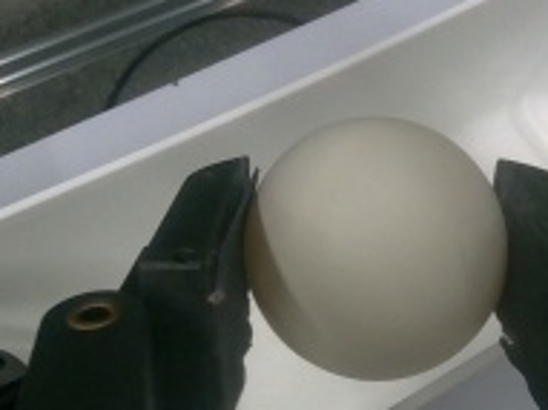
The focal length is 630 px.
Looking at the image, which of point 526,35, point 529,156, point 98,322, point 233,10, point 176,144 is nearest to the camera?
point 98,322

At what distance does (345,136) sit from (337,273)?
0.02 m

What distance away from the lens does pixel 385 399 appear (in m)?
0.23

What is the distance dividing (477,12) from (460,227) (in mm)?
138

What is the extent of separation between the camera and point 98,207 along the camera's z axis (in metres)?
0.19

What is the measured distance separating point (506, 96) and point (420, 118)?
5.2 centimetres

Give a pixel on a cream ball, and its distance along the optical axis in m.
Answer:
(371, 248), 0.083 m

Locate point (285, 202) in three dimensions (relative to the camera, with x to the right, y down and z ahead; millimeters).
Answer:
(2, 0, 89)

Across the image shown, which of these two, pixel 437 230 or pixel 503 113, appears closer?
pixel 437 230

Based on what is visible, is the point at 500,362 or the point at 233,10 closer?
the point at 500,362

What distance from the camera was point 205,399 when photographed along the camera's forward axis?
0.261 feet

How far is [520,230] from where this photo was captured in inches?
3.41

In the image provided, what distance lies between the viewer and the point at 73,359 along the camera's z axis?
0.07m

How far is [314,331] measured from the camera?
0.284 ft

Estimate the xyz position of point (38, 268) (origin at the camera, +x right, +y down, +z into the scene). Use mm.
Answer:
(-73, 20, 200)

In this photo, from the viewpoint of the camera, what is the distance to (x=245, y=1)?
1185mm

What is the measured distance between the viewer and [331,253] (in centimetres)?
8.4

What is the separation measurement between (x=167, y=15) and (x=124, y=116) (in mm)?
929
